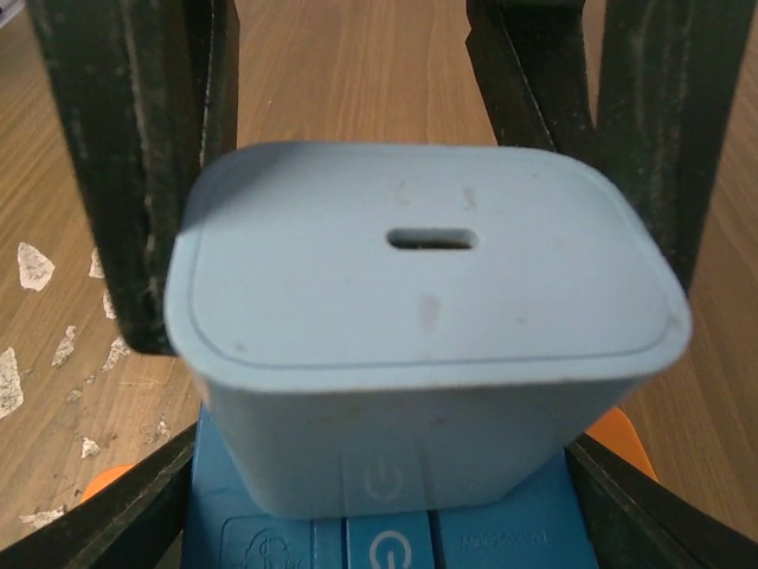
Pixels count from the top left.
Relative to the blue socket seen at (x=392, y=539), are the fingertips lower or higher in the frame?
higher
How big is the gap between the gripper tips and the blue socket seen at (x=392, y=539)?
3.3 cm
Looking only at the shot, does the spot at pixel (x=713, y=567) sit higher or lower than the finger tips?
lower
